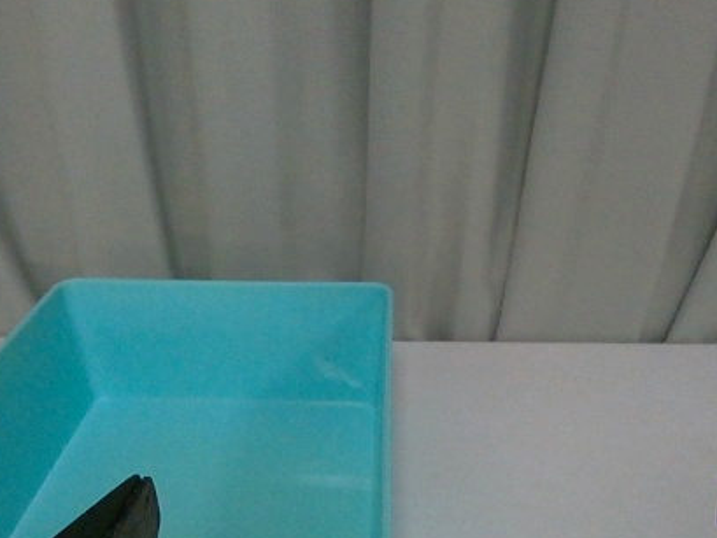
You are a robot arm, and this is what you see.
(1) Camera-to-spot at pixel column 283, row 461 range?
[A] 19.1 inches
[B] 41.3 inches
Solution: [A]
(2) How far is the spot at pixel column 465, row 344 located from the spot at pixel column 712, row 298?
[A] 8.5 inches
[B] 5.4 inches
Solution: [A]
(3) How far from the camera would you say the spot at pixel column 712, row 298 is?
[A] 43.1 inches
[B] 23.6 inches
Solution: [B]
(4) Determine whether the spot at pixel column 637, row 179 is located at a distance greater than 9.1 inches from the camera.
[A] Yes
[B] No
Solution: [A]
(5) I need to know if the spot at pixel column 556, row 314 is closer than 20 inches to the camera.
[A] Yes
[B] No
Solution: [B]
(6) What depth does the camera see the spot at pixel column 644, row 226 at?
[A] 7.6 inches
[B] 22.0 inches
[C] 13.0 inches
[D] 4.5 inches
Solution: [B]
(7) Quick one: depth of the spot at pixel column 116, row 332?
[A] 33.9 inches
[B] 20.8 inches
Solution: [B]
